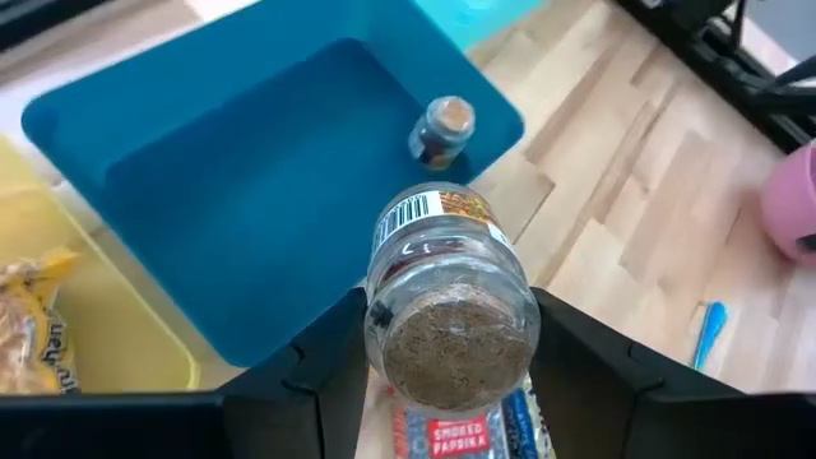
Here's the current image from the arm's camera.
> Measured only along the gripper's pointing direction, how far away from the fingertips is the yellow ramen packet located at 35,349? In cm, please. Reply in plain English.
In the gripper's forward direction, the gap from the tips to the yellow ramen packet located at 35,349 measures 7.3 centimetres.
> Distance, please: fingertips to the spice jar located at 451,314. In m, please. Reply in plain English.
The spice jar located at 451,314 is located 0.027 metres from the end effector's fingertips.
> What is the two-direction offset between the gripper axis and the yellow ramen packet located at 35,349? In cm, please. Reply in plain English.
The sideways and vertical offset from the gripper's axis to the yellow ramen packet located at 35,349 is 19.6 centimetres to the left and 6.7 centimetres down.
